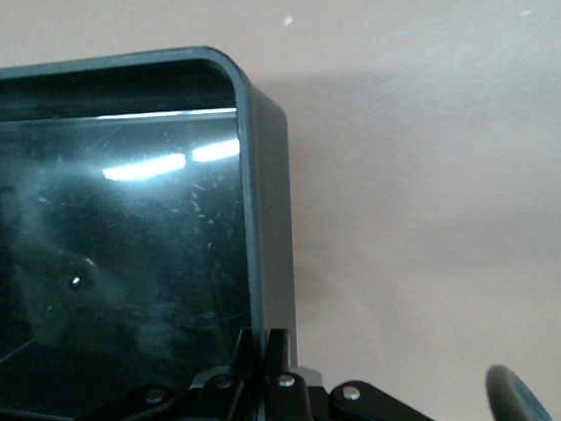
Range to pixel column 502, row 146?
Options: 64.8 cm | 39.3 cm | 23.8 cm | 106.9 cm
23.8 cm
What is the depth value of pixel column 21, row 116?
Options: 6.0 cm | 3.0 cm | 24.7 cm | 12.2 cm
24.7 cm
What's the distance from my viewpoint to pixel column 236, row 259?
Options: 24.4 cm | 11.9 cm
24.4 cm
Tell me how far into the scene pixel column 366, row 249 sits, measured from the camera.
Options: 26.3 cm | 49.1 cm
26.3 cm
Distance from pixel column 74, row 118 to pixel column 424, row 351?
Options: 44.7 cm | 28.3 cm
28.3 cm
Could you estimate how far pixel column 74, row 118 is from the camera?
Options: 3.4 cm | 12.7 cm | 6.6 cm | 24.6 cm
24.6 cm
